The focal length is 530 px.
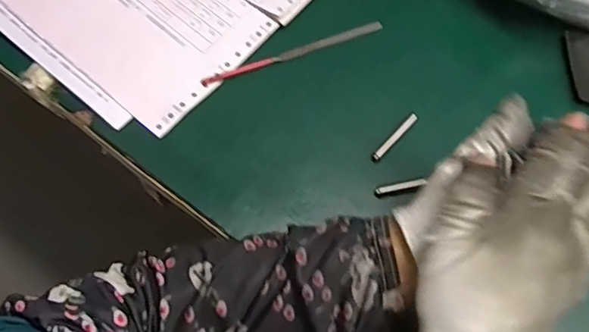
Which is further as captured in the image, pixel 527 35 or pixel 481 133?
pixel 527 35

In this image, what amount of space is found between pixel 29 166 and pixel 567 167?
70.57 inches

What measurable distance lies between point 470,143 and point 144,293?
20.2cm

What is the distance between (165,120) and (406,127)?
0.603 ft

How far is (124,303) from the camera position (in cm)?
29.4

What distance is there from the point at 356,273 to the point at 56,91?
0.277 m

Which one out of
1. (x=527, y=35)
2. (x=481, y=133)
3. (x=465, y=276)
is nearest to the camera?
(x=465, y=276)

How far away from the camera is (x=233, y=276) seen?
307 mm

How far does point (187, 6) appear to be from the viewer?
0.447 metres

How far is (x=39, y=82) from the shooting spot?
0.418m

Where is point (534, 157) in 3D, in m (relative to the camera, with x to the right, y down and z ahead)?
(0.126, -0.005, 0.279)

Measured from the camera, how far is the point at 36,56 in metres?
0.417

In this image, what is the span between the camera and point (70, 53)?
0.424 m

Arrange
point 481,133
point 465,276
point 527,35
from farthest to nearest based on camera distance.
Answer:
point 527,35 → point 481,133 → point 465,276

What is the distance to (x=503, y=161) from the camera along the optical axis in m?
0.289

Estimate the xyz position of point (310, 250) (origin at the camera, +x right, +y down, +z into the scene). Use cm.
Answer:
(0.9, 4.8, 30.0)

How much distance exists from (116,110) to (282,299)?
20.6 centimetres

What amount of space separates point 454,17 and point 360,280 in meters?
0.283

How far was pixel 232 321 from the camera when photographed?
11.93 inches

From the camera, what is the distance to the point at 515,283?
0.831 ft

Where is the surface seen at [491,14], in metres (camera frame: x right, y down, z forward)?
(0.175, -0.134, 0.473)

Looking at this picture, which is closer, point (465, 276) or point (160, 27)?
point (465, 276)
